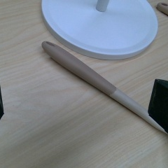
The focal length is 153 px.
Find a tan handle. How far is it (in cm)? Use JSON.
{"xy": [81, 70], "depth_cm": 19.9}
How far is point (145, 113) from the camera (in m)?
0.188
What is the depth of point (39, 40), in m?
0.234
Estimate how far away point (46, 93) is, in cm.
19.5
